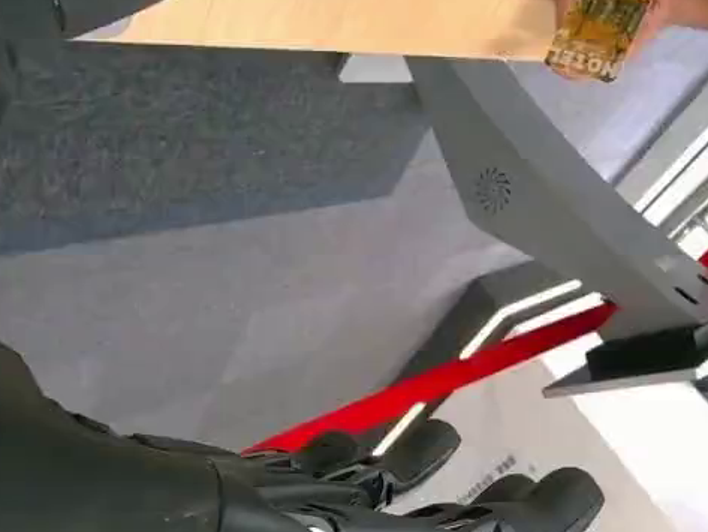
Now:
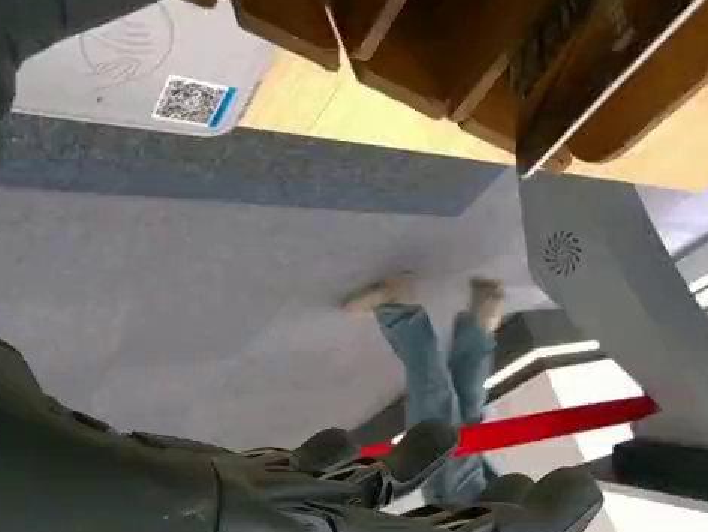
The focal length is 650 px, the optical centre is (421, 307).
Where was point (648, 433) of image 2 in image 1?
[615, 334]
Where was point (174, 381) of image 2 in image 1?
[158, 429]
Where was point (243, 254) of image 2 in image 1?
[192, 281]
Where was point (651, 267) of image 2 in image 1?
[578, 181]
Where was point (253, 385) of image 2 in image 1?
[238, 415]
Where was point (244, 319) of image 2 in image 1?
[211, 349]
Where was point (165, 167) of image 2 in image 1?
[92, 208]
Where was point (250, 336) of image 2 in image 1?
[221, 364]
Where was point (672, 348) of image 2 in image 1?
[615, 247]
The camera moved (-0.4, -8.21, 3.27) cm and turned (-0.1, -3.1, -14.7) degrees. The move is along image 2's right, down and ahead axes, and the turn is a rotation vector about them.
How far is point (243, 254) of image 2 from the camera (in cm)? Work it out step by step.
In image 1: (192, 281)
Lens distortion: small
With the camera's turn undone = (192, 281) rotated by (0.1, 3.1, 14.7) degrees = (244, 228)
Shift in y = 228 - 254 = -26 px
Pixels from centre = 228 - 307 = -79 px
Depth = (focal length * move down - pixels from centre * move ahead) / shift = (650 * (-8.21) - (-79) * 3.27) / (-26) = (-5336.5 - (-258.33)) / (-26) = -5078.17 / (-26) = 195.3 cm
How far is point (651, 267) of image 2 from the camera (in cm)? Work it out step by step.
In image 1: (578, 181)
Lens distortion: small
With the camera's turn undone = (578, 181) rotated by (0.1, 3.1, 14.7) degrees = (643, 227)
Shift in y = 227 - 267 = -40 px
Pixels from centre = 227 - 307 = -80 px
Depth = (focal length * move down - pixels from centre * move ahead) / shift = (650 * (-8.21) - (-80) * 3.27) / (-40) = (-5336.5 - (-261.6)) / (-40) = -5074.9 / (-40) = 126.9 cm
